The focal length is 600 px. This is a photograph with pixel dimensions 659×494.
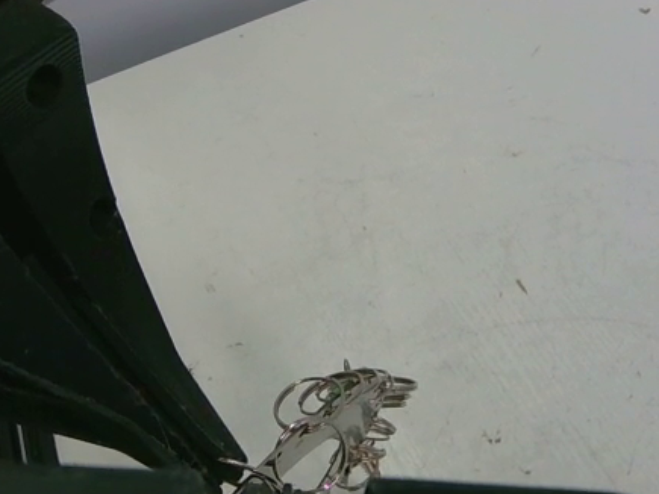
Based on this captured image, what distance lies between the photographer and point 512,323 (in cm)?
40.8

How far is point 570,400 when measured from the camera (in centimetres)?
38.3

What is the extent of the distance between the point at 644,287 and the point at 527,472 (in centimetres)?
14.7

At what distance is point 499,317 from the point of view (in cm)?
41.0

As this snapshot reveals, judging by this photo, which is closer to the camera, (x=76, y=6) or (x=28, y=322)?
(x=28, y=322)

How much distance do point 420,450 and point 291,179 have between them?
21.8 centimetres

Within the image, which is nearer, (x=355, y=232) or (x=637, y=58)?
(x=355, y=232)

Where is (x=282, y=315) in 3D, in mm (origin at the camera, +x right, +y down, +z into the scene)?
(-33, 47, 421)

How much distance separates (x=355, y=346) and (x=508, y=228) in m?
0.140

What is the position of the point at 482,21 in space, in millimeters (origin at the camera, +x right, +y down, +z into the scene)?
(138, -203, 534)

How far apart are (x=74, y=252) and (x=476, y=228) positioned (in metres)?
0.365

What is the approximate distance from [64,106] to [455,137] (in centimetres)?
40.9

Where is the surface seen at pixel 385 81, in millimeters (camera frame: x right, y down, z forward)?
(48, -144, 511)

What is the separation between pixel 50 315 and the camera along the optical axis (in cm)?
10.8

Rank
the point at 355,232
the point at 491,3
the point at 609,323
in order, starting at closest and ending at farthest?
1. the point at 609,323
2. the point at 355,232
3. the point at 491,3

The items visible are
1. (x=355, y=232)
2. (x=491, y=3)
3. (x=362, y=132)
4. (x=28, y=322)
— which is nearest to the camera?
(x=28, y=322)

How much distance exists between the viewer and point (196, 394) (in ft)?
0.454

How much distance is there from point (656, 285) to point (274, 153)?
0.288 m

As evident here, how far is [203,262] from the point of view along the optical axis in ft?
1.459

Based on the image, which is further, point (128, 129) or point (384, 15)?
point (384, 15)

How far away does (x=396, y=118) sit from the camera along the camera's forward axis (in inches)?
19.34

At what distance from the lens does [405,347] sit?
1.329ft

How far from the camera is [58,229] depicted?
105 mm
